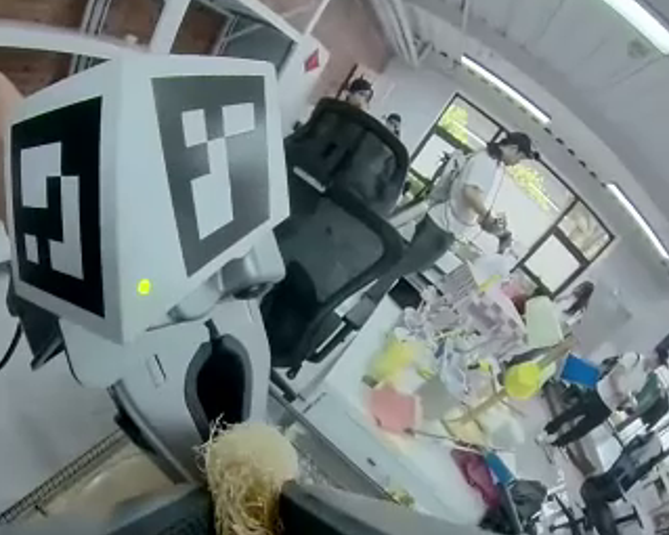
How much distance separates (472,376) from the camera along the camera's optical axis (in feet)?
2.742

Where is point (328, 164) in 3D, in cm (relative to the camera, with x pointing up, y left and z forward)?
(22.2, 0.9, 69.6)

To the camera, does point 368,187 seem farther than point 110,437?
Yes

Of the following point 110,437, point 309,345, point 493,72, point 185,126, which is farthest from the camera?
point 493,72

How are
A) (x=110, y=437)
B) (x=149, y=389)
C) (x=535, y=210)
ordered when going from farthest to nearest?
1. (x=535, y=210)
2. (x=110, y=437)
3. (x=149, y=389)

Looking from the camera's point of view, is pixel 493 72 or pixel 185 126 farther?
pixel 493 72

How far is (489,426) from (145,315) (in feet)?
3.028

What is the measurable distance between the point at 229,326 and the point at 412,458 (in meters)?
0.546

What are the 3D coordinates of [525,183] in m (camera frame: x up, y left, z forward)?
(1.245, -2.759, 4.501)

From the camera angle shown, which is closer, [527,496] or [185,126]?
[185,126]

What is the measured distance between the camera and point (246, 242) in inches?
4.08

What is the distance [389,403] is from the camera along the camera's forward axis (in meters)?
0.589

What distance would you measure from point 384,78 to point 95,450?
17.300 ft

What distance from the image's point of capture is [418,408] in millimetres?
630

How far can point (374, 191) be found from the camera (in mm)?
739

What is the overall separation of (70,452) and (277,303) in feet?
2.849

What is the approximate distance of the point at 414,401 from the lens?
0.636m

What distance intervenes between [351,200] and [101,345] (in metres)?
0.663

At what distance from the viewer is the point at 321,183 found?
0.702 meters

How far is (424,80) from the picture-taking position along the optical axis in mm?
4473

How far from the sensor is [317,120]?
0.744m

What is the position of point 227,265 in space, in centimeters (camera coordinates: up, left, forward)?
(0.1, 3.8, 11.1)
